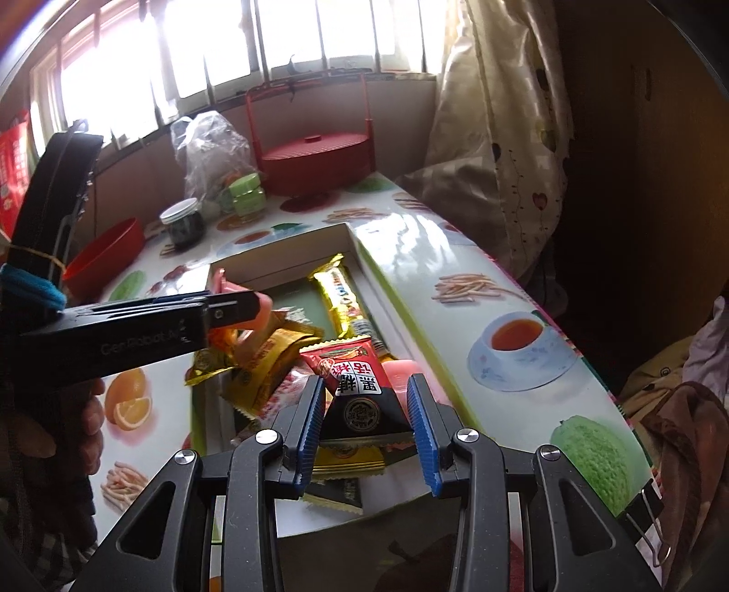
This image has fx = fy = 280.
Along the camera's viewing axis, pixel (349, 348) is 130 mm out.
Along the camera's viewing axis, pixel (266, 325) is 195 mm out.
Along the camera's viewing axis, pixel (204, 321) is 102 mm out.
